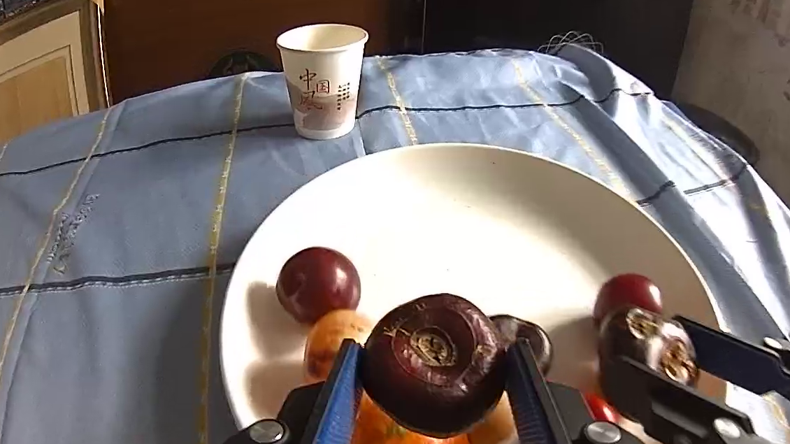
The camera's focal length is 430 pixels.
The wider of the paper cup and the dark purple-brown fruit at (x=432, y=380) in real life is the paper cup.
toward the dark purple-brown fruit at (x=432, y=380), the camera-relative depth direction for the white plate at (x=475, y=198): closer
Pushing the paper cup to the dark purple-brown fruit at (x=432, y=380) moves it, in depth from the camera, closer
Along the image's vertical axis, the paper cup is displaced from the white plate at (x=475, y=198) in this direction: up.
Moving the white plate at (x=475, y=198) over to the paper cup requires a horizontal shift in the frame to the left.
